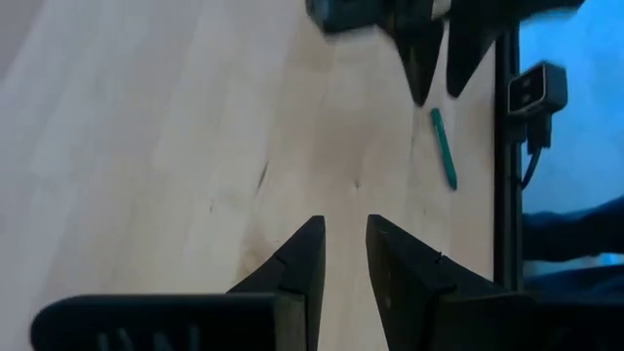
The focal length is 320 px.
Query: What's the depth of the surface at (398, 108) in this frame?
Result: About 330 millimeters
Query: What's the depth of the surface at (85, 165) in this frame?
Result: About 268 millimeters
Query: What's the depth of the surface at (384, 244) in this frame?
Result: About 82 millimeters
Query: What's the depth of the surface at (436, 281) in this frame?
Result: About 62 millimeters
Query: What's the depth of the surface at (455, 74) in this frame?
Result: About 236 millimeters
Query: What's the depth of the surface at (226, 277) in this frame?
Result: About 262 millimeters
